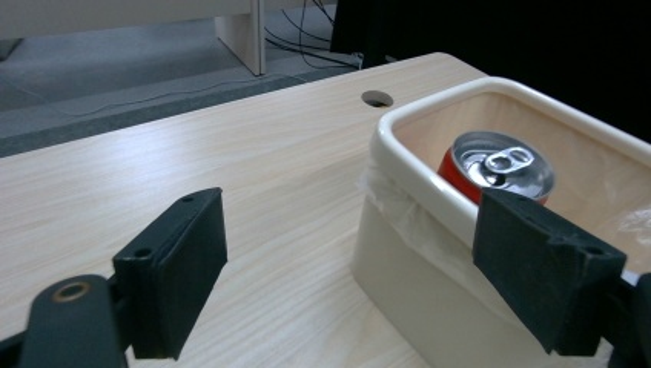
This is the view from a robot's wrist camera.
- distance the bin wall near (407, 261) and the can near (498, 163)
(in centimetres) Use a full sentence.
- The Euclidean distance from the bin wall near (407, 261) to the can near (498, 163) measures 8.0 centimeters.
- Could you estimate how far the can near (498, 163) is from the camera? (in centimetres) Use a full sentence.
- Looking through the camera, the can near (498, 163) is about 17.8 centimeters away.
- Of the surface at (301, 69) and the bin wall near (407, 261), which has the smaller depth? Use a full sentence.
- Comparing the surface at (301, 69) with the bin wall near (407, 261), the nearer to the camera is the bin wall near (407, 261).
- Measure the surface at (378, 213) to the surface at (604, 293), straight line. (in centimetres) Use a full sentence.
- A straight line from the surface at (378, 213) to the surface at (604, 293) would be 15.3 centimeters long.
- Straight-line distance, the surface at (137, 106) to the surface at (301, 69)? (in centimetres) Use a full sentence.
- The vector from the surface at (137, 106) to the surface at (301, 69) has a length of 86.7 centimeters.
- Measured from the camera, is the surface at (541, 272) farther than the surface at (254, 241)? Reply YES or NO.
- NO
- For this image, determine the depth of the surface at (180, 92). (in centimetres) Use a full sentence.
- From the viewpoint of this photo, the surface at (180, 92) is 162.9 centimeters away.
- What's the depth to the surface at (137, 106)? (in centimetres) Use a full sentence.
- The distance from the camera to the surface at (137, 106) comes out to 152.1 centimeters.
